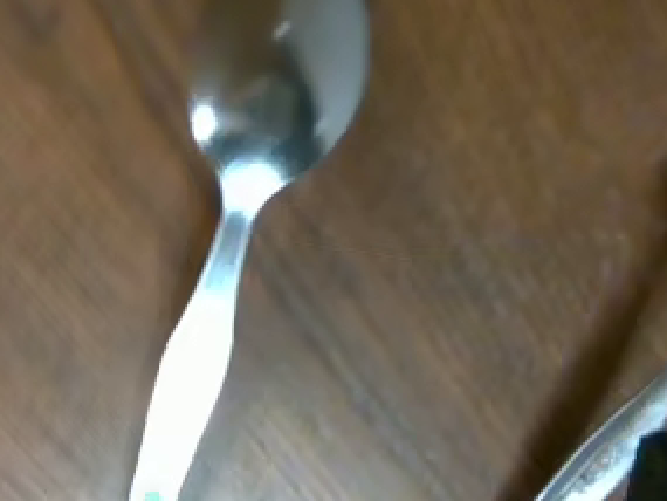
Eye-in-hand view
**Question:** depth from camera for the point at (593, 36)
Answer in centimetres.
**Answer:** 13.2 centimetres

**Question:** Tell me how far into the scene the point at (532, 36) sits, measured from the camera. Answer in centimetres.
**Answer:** 13.0 centimetres

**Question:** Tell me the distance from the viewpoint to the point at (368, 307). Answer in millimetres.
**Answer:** 145 millimetres

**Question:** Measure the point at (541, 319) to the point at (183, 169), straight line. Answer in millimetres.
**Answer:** 74 millimetres

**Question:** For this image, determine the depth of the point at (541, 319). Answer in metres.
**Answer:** 0.151 metres

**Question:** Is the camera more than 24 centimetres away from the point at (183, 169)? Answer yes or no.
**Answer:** no

